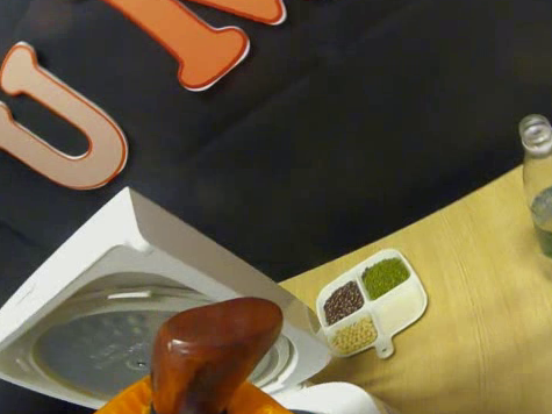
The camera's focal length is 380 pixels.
How far off is pixel (339, 190) from whoever took this picture? Answer: roughly 58.7 centimeters
Roughly how far is pixel (339, 190) from pixel (264, 236) in the actual scene? Answer: roughly 17.5 centimeters
Identify whichever of pixel (264, 236) and pixel (467, 42) lies farther from the camera. Answer: pixel (264, 236)
What is the depth value of pixel (193, 208)? Answer: roughly 63.5 centimeters
